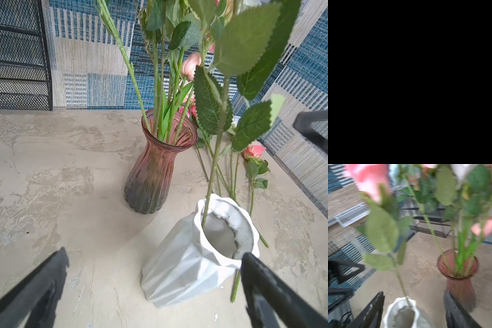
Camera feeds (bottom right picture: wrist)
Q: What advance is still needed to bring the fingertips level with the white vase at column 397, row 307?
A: 0.060 metres.
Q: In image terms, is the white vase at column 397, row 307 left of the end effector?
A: Yes.
